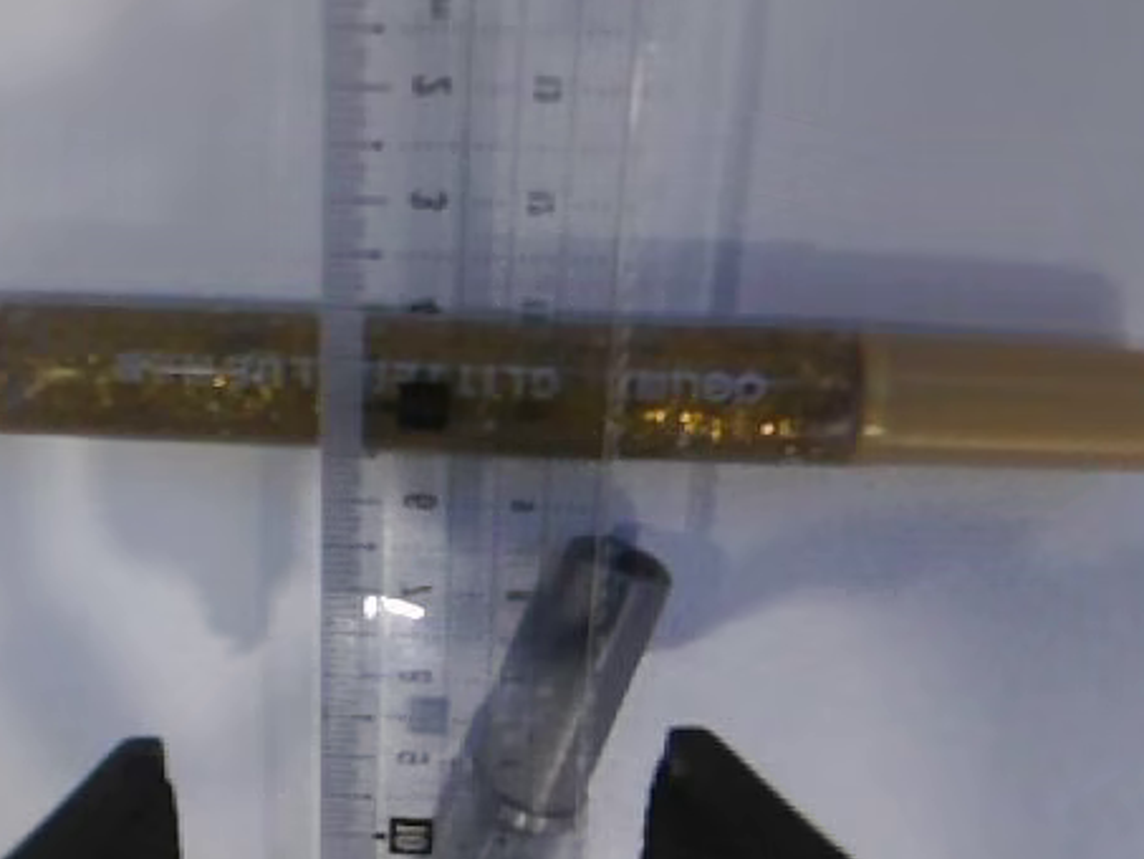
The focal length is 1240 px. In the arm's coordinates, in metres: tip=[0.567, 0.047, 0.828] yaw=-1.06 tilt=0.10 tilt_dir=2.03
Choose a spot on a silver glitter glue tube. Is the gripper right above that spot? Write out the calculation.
Silver glitter glue tube: pixel (539, 733)
Going straight down, the gripper lands at: (418, 672)
Error right in the picture ≈ 0.014 m
Error up in the picture ≈ -0.008 m
Picture right, in the arm's axes = (cos(yaw), sin(yaw)) = (cos(-1.06), sin(-1.06)) = (0.489, -0.872)
Picture up, in the arm's axes = (-sin(yaw), cos(yaw)) = (0.872, 0.489)
Move = error right · picture right + error up · picture up = 0.014 · (0.489, -0.872) + (-0.008) · (0.872, 0.489) = (0.000, -0.016) m
Target = tip + move = (0.567, 0.047) + (0.000, -0.016) = (0.567, 0.031) m
Distance to move = √(0.000² + (-0.016)²) = 0.016 m
Lined up (within 0.02 m)? 0.016 < 0.02, so yes
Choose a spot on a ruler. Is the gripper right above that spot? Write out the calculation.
Ruler: pixel (481, 64)
Going straight down, the gripper lands at: (418, 672)
Error right in the picture ≈ 0.006 m
Error up in the picture ≈ 0.063 m
Picture right, in the arm's axes = (cos(yaw), sin(yaw)) = (cos(-1.06), sin(-1.06)) = (0.489, -0.872)
Picture up, in the arm's axes = (-sin(yaw), cos(yaw)) = (0.872, 0.489)
Move = error right · picture right + error up · picture up = 0.006 · (0.489, -0.872) + 0.063 · (0.872, 0.489) = (0.058, 0.026) m
Target = tip + move = (0.567, 0.047) + (0.058, 0.026) = (0.625, 0.073) m
Distance to move = √(0.058² + 0.026²) = 0.064 m
Lined up (within 0.02 m)? 0.064 ≥ 0.02, so no
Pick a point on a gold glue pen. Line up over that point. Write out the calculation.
Gold glue pen: pixel (566, 390)
Going straight down, the gripper lands at: (418, 672)
Error right in the picture ≈ 0.015 m
Error up in the picture ≈ 0.033 m
Picture right, in the arm's axes = (cos(yaw), sin(yaw)) = (cos(-1.06), sin(-1.06)) = (0.489, -0.872)
Picture up, in the arm's axes = (-sin(yaw), cos(yaw)) = (0.872, 0.489)
Move = error right · picture right + error up · picture up = 0.015 · (0.489, -0.872) + 0.033 · (0.872, 0.489) = (0.036, 0.003) m
Target = tip + move = (0.567, 0.047) + (0.036, 0.003) = (0.603, 0.050) m
Distance to move = √(0.036² + 0.003²) = 0.036 m
Already lined up (within 0.02 m)? 0.036 ≥ 0.02, so no
